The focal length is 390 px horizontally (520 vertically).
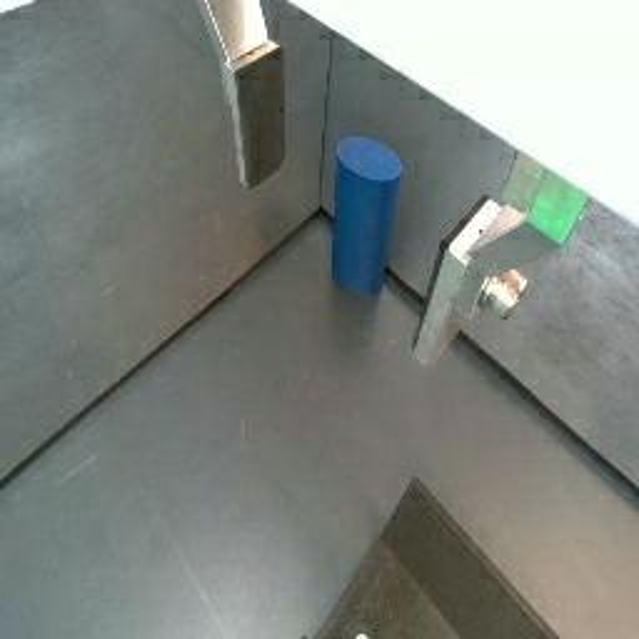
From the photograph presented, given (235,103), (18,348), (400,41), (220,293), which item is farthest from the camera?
(220,293)

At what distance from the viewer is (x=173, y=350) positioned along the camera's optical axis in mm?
338

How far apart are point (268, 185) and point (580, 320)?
27.8 cm

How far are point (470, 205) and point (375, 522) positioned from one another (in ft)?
0.69

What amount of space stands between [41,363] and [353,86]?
1.098ft

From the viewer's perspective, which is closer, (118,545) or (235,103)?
(235,103)

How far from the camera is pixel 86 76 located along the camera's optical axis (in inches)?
11.65

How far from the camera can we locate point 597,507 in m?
0.28

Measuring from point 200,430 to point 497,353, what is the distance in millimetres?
244

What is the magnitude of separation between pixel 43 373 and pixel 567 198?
0.33 metres

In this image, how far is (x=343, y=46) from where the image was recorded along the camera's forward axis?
1.321ft

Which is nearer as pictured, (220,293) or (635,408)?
(635,408)

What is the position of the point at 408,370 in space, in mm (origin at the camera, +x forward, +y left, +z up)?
(331, -81, -31)

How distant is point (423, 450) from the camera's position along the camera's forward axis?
0.979ft

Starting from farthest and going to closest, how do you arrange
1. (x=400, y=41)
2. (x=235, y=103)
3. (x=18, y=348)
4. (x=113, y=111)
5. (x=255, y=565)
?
(x=113, y=111), (x=18, y=348), (x=255, y=565), (x=235, y=103), (x=400, y=41)

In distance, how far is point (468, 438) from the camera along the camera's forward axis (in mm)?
303

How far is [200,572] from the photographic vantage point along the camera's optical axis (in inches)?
10.18

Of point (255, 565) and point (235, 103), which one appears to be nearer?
point (235, 103)

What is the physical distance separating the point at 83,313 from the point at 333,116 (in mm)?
274

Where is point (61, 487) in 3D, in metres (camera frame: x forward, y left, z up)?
(0.284, 0.184, -0.091)

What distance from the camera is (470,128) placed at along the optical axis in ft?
1.11

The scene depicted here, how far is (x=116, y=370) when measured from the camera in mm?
315

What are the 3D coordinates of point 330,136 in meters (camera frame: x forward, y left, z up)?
(0.407, -0.020, 0.146)
